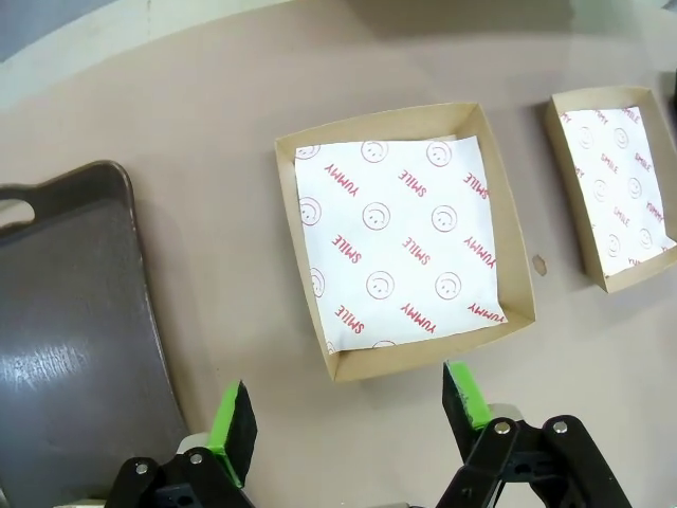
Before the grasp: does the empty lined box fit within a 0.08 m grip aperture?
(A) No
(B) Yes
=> A
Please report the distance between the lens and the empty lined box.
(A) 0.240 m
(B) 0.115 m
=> A
